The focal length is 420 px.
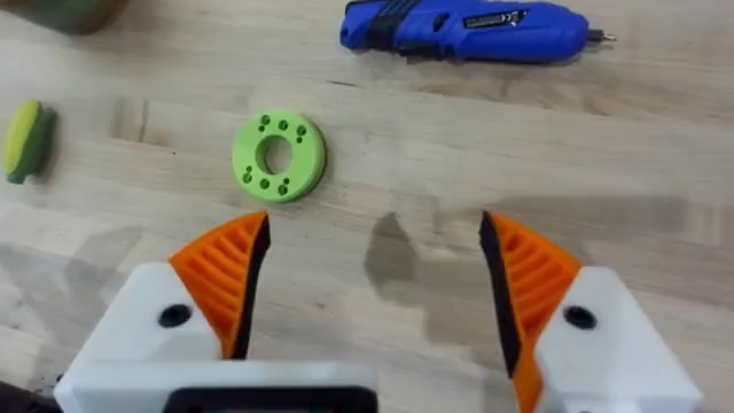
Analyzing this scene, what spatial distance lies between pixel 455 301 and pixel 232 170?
25.2cm

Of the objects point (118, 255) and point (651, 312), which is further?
point (118, 255)

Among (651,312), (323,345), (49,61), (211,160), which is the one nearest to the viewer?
(651,312)

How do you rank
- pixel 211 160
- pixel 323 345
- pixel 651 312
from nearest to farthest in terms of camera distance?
pixel 651 312
pixel 323 345
pixel 211 160

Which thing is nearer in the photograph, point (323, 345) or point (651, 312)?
point (651, 312)

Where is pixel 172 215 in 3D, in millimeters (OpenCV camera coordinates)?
(-207, 15, 435)

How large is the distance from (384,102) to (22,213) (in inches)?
17.01

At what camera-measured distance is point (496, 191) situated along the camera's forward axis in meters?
0.368

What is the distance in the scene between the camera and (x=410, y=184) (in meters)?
0.385

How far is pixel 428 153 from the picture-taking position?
0.383 metres

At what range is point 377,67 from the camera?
1.304ft

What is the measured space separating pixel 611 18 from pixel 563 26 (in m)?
0.067

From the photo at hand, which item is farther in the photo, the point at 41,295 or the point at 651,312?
the point at 41,295

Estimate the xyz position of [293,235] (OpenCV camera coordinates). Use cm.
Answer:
(-7.6, 3.4, 40.6)

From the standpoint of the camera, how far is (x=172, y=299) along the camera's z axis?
162mm

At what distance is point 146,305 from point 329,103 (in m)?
0.284

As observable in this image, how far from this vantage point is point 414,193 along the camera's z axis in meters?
0.383

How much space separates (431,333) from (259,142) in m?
0.237

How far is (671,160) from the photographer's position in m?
0.341

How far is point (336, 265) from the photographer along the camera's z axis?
15.55 inches

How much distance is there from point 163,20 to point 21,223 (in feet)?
0.927

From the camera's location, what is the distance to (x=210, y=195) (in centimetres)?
42.7

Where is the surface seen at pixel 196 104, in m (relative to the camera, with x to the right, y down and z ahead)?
(-0.182, -0.100, 0.437)
